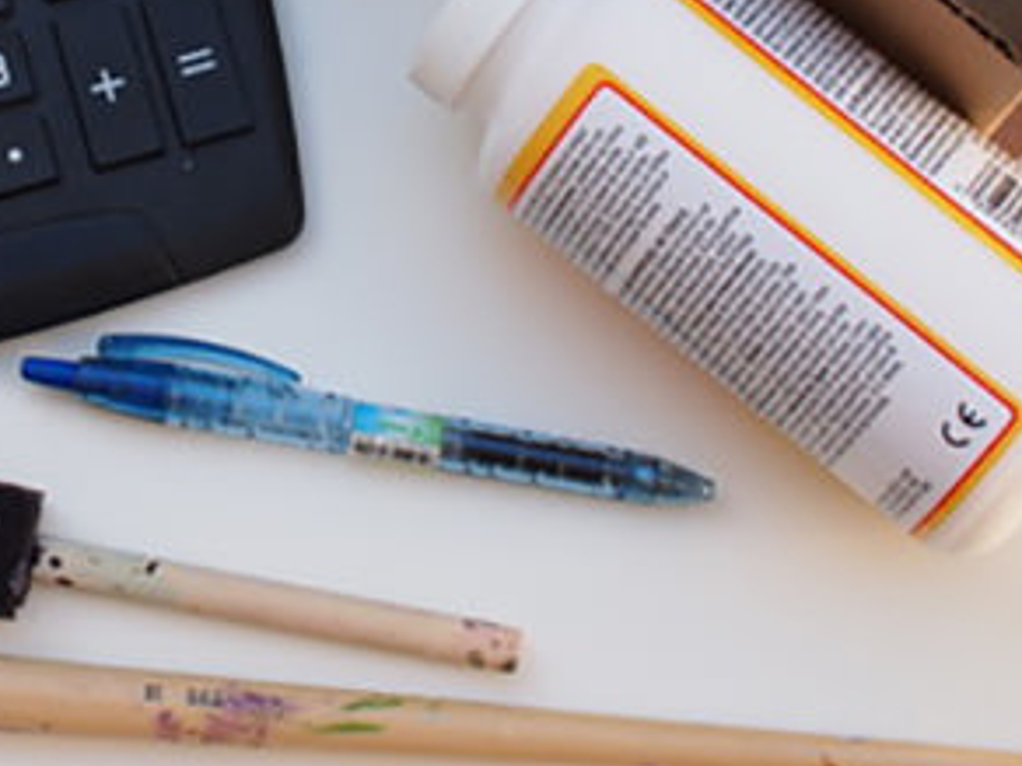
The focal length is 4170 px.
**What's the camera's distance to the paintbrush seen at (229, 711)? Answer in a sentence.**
Seen from the camera, the paintbrush seen at (229, 711) lies at a depth of 843 millimeters.

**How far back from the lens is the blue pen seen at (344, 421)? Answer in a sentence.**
The depth of the blue pen seen at (344, 421) is 865 millimeters.

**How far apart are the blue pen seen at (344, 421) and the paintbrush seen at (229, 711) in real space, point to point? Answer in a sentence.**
The estimated distance from the paintbrush seen at (229, 711) to the blue pen seen at (344, 421) is 65 millimeters.

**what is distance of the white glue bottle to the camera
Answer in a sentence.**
The white glue bottle has a depth from the camera of 821 millimeters.

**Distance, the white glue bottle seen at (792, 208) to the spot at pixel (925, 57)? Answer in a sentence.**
The distance from the white glue bottle seen at (792, 208) to the spot at pixel (925, 57) is 44 millimeters.

